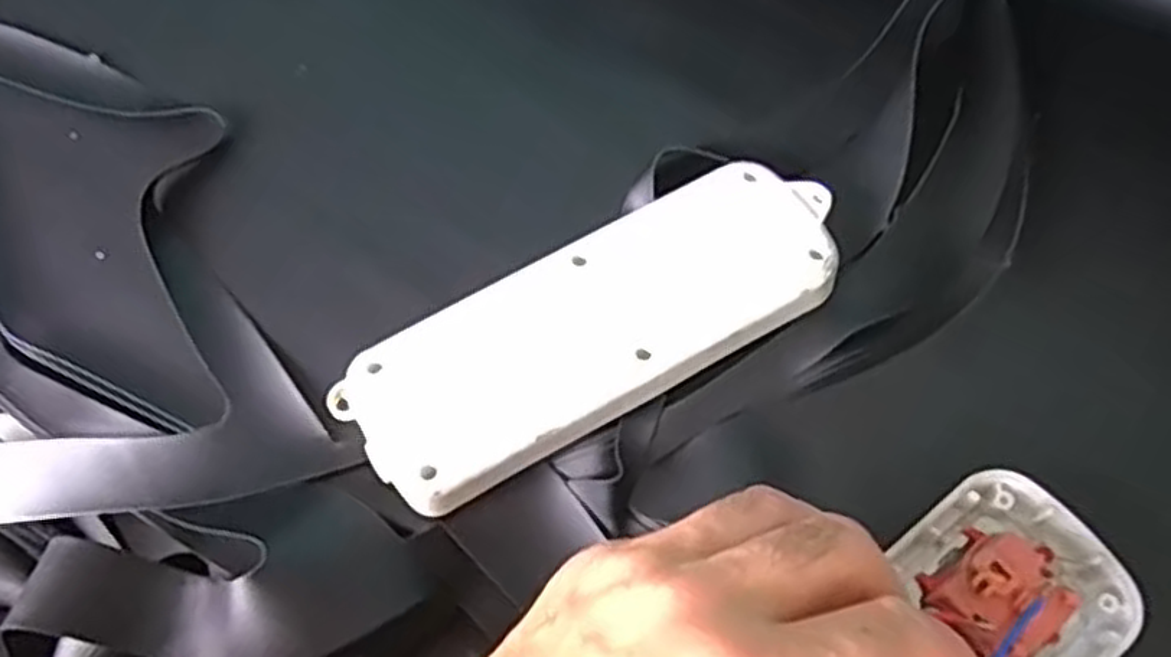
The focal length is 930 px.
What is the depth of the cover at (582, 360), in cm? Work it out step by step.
Endpoints: (366, 455), (830, 194)
Real size: about 16.8 cm
Size in the image = sqrt((830 - 366)^2 + (455 - 194)^2) = 532 px
Depth = focal length * real size / size in the image = 930 * 16.8 / 532 = 29.4 cm
